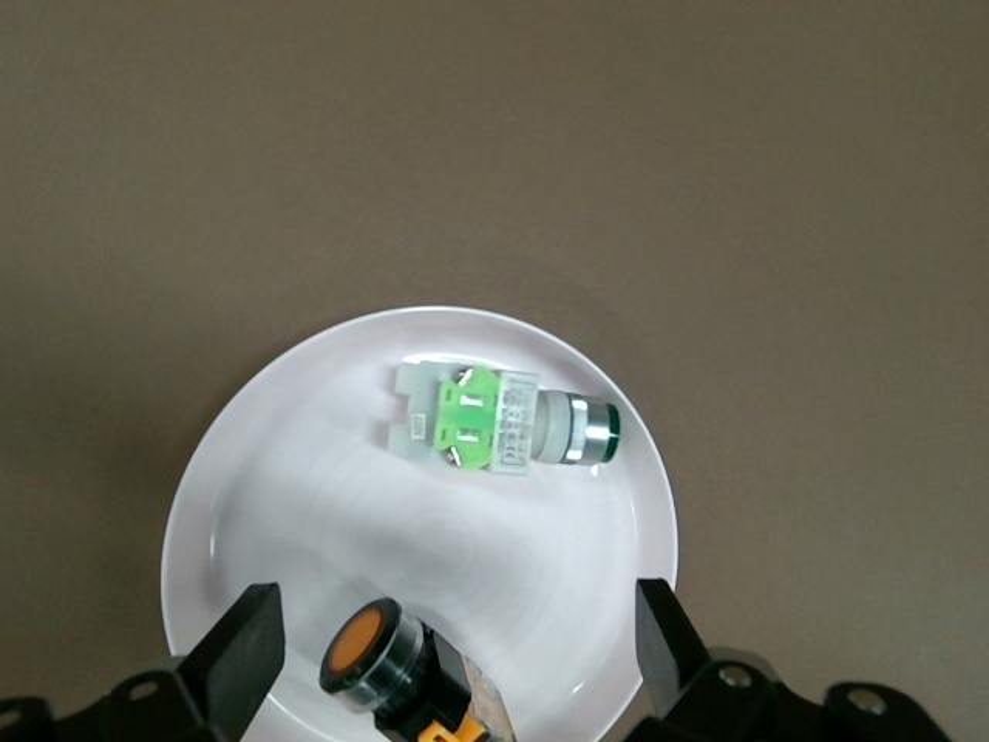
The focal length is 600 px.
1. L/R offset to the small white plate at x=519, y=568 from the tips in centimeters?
right: 2.0
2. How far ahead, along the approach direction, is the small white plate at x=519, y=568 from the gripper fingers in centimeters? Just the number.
6.9
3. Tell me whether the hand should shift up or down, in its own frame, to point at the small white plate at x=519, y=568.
down
